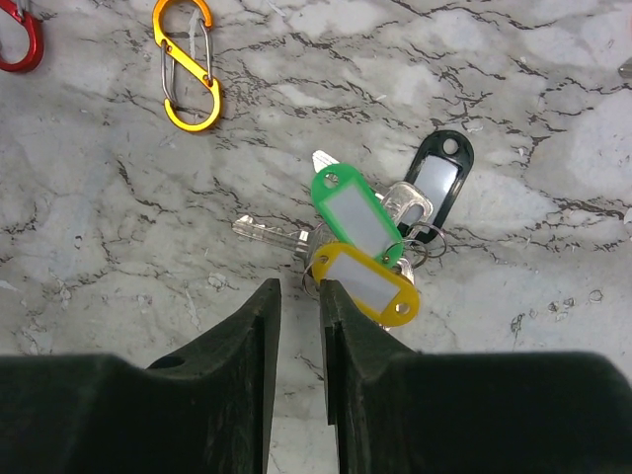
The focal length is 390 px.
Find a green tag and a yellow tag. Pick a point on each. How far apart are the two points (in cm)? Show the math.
Green tag: at (343, 197), depth ≈ 15.6 cm
Yellow tag: at (382, 295), depth ≈ 16.2 cm
Gap across the image ≈ 4.3 cm
Depth gap = 16.2 - 15.6 = 0.6 cm
Distance = √(gap across the image² + depth gap²) = √(4.3² + 0.6²) = 4.3 cm
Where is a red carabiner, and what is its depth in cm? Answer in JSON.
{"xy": [21, 15], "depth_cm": 14.2}
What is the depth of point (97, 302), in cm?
16.8
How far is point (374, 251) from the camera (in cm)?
15.9
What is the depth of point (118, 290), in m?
0.167
